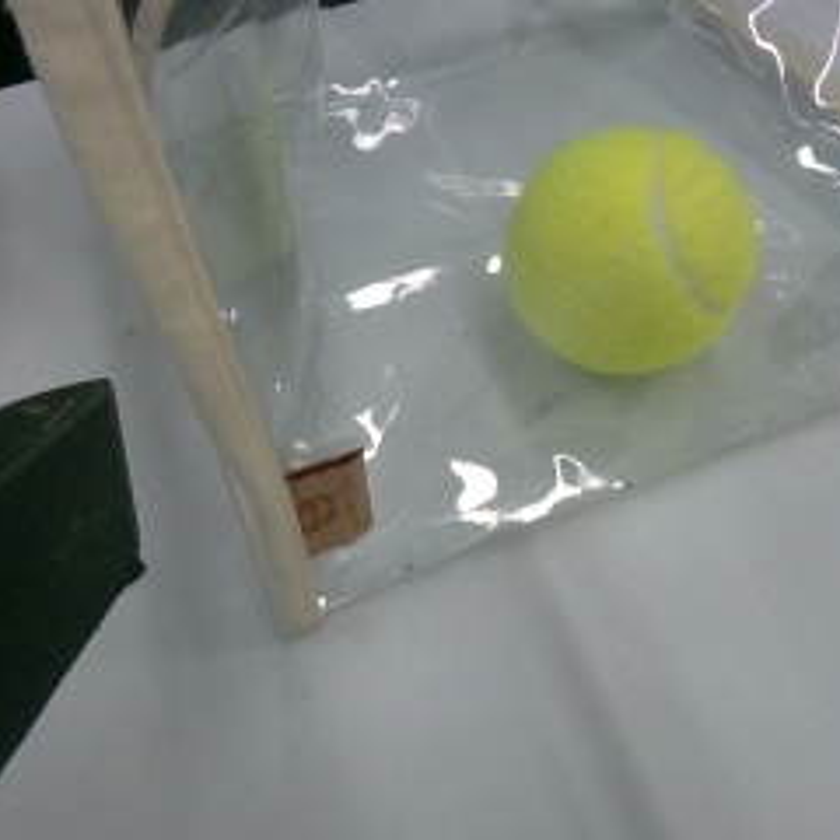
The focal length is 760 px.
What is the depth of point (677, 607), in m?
0.195
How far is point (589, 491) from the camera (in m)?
0.212
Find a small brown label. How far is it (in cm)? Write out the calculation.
Position in the image: (330, 502)
Opposite edges: (299, 514), (366, 494)
Apparent size = sqrt((366 - 299)^2 + (514 - 494)^2) = 70 px
True size ≈ 1.5 cm
Distance = focal length * true size / apparent size = 760 * 1.5 / 70 = 16.3 cm
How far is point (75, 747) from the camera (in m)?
0.181
